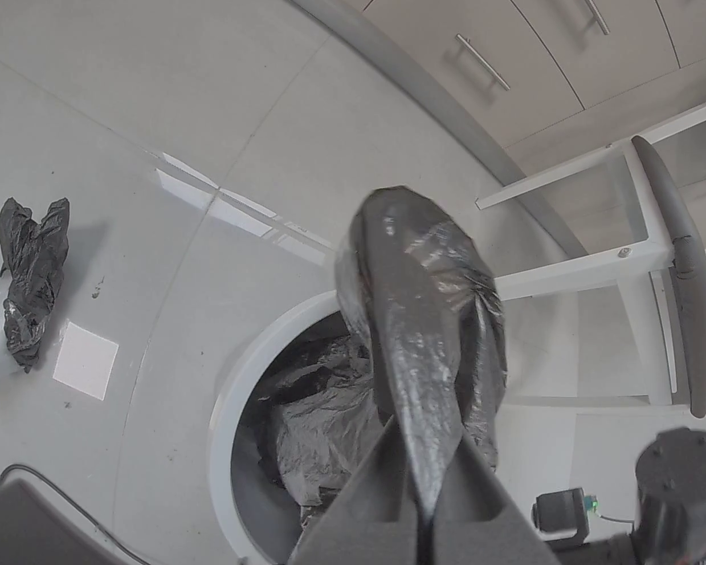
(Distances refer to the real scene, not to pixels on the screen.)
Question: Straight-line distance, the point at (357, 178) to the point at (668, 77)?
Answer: Approx. 650 mm

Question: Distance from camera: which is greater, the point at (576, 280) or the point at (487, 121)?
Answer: The point at (487, 121)

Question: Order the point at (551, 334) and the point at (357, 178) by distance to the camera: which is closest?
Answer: The point at (357, 178)

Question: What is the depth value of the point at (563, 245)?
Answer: Approx. 938 mm

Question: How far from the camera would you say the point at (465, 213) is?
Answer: Approx. 670 mm

